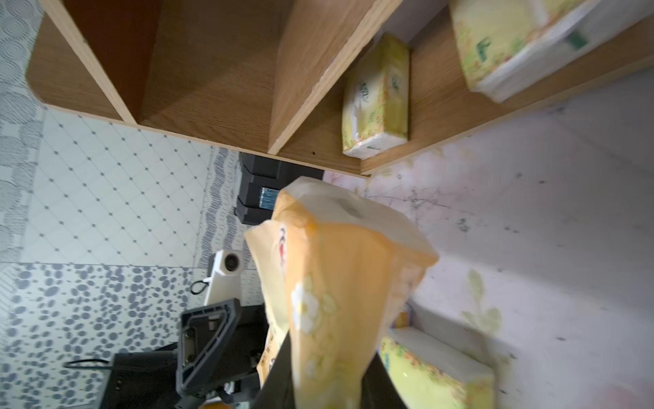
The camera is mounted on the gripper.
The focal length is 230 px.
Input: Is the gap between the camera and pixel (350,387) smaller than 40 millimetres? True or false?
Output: False.
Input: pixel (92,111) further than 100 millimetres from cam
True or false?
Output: True.
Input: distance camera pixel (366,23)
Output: 121 millimetres.
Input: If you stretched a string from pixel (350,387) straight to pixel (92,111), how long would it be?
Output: 323 millimetres.
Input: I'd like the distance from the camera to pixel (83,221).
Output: 545 millimetres.
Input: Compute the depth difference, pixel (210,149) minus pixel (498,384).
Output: 466 millimetres.
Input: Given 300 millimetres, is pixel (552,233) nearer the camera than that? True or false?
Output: True.
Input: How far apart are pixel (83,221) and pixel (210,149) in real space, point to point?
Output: 329 millimetres.
